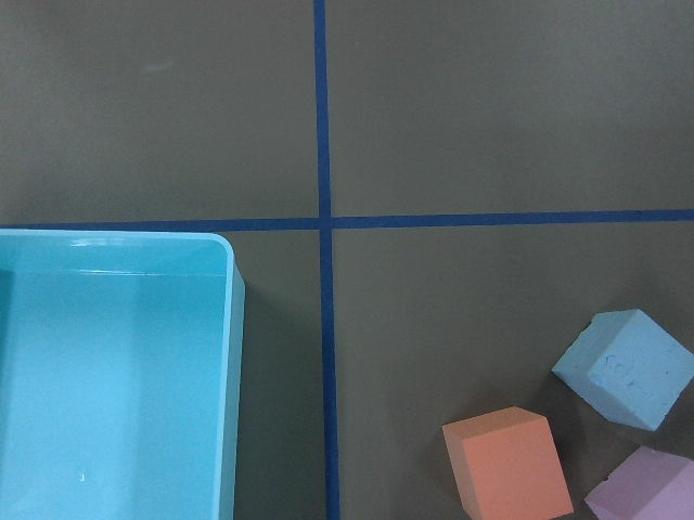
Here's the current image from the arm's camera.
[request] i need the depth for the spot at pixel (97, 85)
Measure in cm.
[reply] Close to 42.6 cm.
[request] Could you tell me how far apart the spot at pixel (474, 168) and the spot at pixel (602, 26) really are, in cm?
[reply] My estimate is 18.6 cm.
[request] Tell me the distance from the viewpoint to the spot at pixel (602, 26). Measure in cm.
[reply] It's roughly 45.6 cm from the lens.
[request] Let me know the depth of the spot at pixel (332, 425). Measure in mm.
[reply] Roughly 386 mm.
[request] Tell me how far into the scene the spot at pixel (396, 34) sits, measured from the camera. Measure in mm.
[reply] That's 446 mm.
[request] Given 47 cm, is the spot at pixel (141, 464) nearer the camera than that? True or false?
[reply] True.
